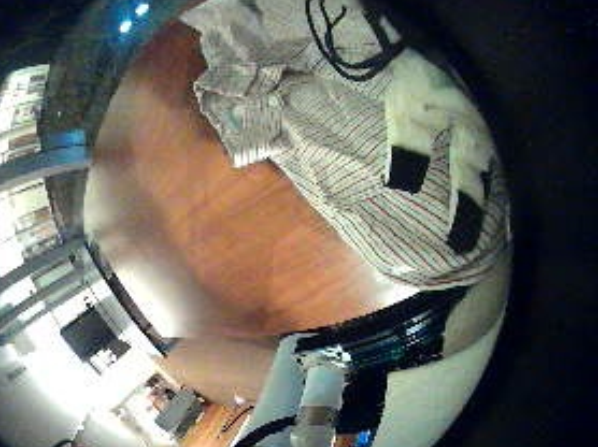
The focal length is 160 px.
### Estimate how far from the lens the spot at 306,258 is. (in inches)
8.3 inches.

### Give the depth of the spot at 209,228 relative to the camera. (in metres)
0.208 metres.

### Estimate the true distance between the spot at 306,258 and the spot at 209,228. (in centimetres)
14.2 centimetres.

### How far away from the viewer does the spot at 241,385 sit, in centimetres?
174.8 centimetres.

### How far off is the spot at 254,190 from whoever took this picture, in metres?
0.190 metres.

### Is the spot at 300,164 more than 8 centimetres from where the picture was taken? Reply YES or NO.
YES.

